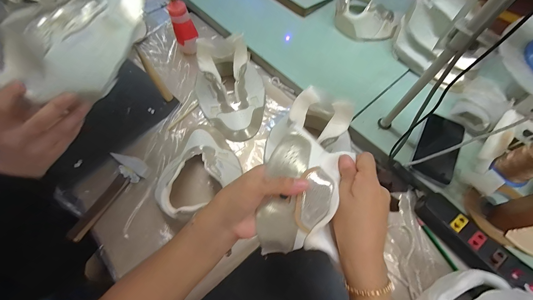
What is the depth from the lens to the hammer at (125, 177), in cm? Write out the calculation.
Opposite edges: (124, 154), (76, 242)
Physical size across the view: about 20.7 cm
Apparent size = sqrt((124 - 76)^2 + (242 - 154)^2) = 100 px
Focal length: about 230 px
Distance from the camera = focal length * physical size / apparent size = 230 * 20.7 / 100 = 47.6 cm
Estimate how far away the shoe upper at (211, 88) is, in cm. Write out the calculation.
Opposite edges: (230, 35), (239, 141)
Physical size across the view: about 24.6 cm
Apparent size = sqrt((239 - 230)^2 + (141 - 35)^2) = 106 px
Distance from the camera = focal length * physical size / apparent size = 230 * 24.6 / 106 = 53.4 cm
